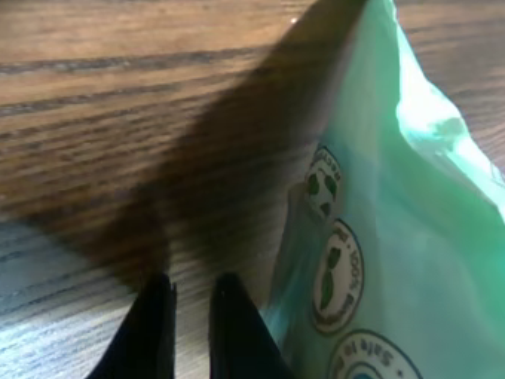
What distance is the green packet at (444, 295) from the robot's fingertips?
5.0 cm
